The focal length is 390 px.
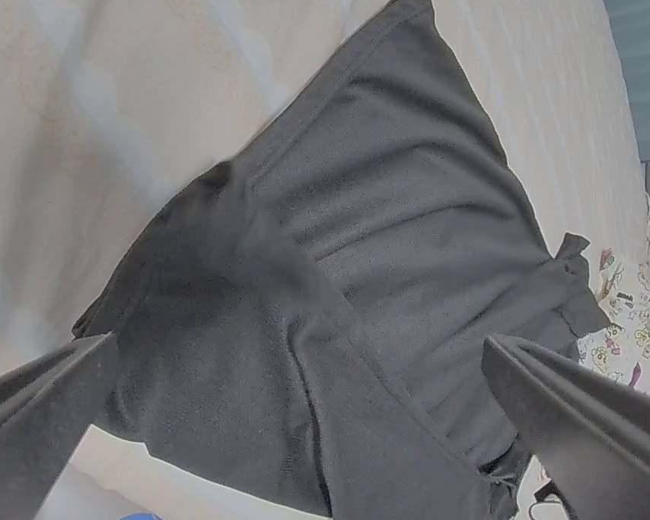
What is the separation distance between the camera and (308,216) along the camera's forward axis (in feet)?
0.66

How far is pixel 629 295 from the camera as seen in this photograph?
687mm

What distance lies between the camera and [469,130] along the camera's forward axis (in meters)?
0.30

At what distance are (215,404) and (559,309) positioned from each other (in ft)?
1.64

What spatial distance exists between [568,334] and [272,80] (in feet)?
1.79

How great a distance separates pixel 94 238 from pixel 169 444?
0.307 feet

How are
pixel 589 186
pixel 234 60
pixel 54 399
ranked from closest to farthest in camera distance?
1. pixel 54 399
2. pixel 234 60
3. pixel 589 186

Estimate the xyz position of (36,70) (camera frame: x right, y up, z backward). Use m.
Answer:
(-0.107, 0.064, -0.111)

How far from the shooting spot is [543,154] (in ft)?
1.47

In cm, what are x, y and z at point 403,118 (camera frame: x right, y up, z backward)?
(5.2, 9.0, -24.3)

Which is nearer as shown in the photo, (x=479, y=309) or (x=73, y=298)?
(x=73, y=298)

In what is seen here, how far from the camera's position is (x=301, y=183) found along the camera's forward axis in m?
0.20

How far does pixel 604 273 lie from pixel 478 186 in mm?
573

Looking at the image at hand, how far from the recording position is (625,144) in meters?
0.95

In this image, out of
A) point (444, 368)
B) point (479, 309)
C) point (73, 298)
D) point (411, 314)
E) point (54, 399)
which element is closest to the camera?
point (54, 399)

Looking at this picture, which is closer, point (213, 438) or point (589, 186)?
point (213, 438)

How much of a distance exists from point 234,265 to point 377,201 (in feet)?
0.33

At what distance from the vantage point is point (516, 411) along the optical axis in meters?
0.09

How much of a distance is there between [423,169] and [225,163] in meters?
0.14

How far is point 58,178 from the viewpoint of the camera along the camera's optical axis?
126mm

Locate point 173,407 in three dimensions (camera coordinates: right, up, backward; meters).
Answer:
(-0.062, -0.065, -0.162)

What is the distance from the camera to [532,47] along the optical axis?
0.42 m

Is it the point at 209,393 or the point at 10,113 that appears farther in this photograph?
the point at 209,393
